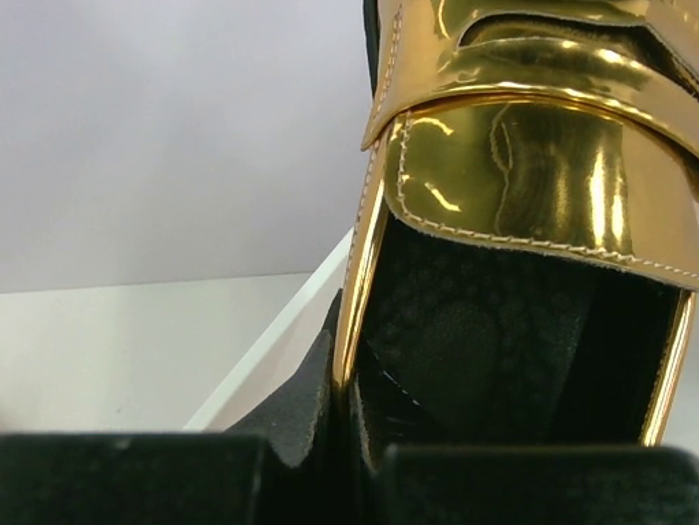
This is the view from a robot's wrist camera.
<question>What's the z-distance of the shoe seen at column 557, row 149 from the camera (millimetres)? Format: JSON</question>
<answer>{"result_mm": 90}</answer>
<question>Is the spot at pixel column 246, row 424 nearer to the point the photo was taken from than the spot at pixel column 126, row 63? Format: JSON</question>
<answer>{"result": true}</answer>
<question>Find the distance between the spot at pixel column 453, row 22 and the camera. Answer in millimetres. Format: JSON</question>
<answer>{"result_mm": 101}</answer>
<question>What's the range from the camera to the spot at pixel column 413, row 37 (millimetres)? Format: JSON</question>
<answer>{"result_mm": 106}</answer>
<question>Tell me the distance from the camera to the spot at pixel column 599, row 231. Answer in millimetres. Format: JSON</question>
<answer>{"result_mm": 88}</answer>
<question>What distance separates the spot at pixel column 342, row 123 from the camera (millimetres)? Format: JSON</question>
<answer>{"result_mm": 652}</answer>
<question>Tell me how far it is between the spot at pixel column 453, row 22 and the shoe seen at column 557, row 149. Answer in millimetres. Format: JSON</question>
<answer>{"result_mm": 32}</answer>
